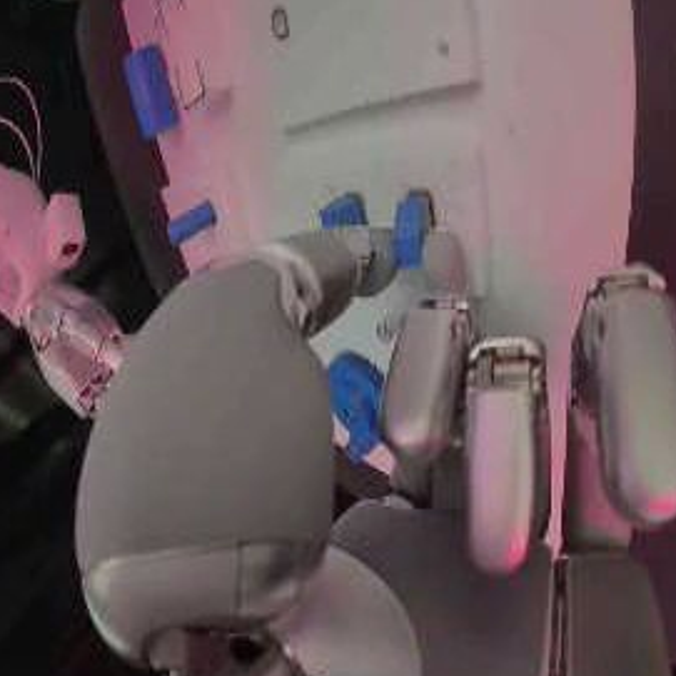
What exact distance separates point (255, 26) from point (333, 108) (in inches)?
2.47

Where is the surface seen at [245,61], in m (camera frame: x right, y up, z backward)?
(-0.056, 0.124, -0.163)

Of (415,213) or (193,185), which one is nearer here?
(415,213)

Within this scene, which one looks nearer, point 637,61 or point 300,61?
point 637,61

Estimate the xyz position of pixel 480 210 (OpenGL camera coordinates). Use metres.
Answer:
(0.052, 0.037, -0.112)

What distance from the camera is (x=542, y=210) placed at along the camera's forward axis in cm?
10.1

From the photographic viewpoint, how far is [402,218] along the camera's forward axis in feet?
0.40

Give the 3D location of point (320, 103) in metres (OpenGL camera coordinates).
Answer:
(-0.009, 0.084, -0.138)

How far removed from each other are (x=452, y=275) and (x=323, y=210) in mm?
61

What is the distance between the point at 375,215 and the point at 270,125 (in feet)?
0.27

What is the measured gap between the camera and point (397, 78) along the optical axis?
10.8 cm

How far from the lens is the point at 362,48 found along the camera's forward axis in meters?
0.11

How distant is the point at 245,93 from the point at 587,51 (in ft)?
0.59

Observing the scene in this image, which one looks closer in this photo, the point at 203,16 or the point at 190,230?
the point at 203,16

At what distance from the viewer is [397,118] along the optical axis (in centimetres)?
12.3

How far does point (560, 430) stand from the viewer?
13.3cm

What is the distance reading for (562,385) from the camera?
0.12m

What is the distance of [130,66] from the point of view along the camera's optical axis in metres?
0.22

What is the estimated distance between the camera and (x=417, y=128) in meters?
0.12

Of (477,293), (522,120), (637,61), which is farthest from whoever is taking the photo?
(477,293)

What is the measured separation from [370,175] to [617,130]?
0.319 ft

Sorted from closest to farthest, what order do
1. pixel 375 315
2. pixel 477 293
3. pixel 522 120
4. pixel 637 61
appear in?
pixel 637 61 → pixel 522 120 → pixel 477 293 → pixel 375 315

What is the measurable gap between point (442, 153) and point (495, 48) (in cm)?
3.6
